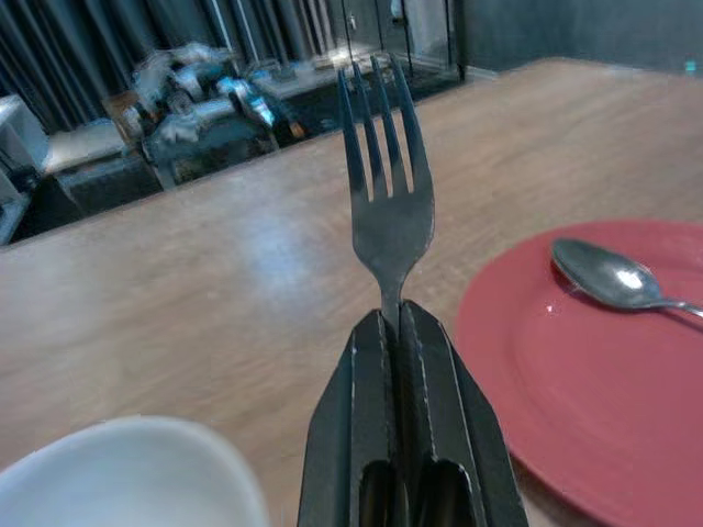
Estimate the distance between the camera and the point at (526, 441). Use m. Return JSON.

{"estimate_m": 0.20}

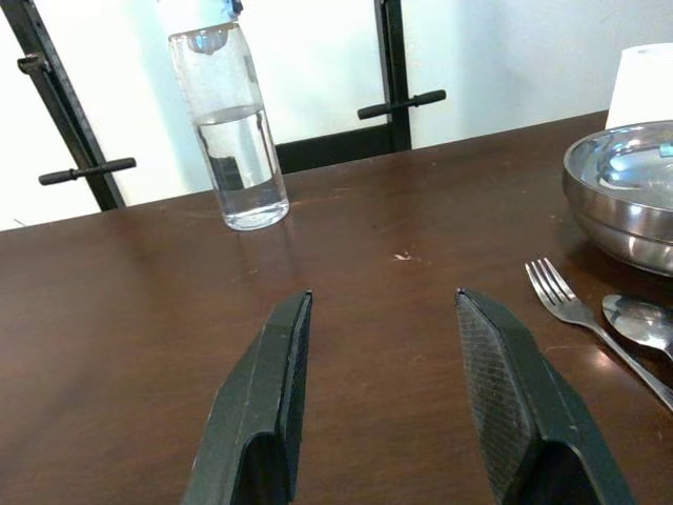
Estimate the distance between the camera and the spoon at (638, 321). Use m. Return JSON.

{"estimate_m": 0.24}

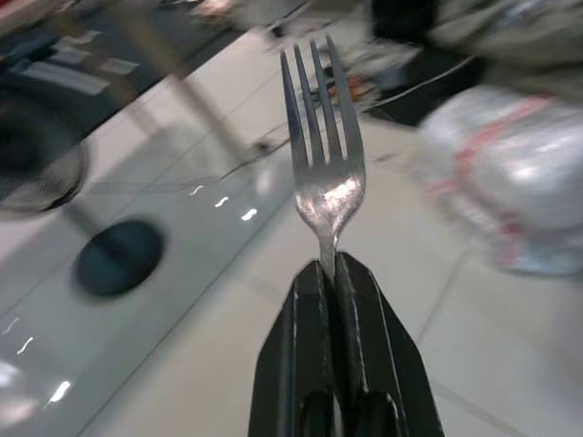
Estimate the distance between the camera and the silver fork at (323, 173). Use m. Return JSON.

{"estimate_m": 0.12}

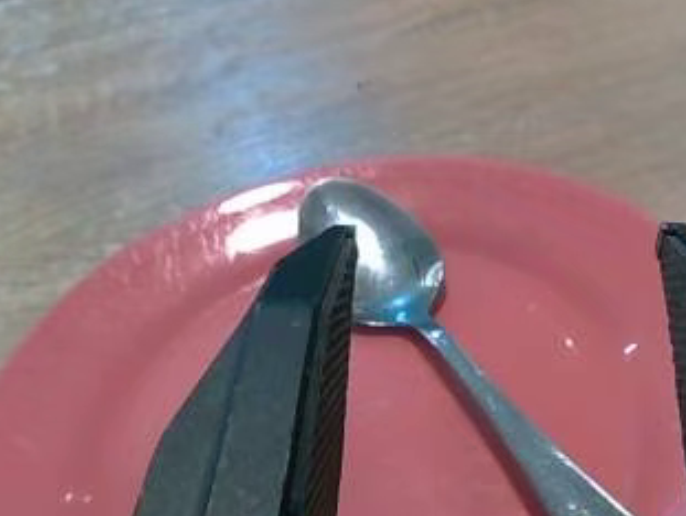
Estimate the distance between the camera and the spoon at (470, 380). Use m. Return JSON.

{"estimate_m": 0.22}

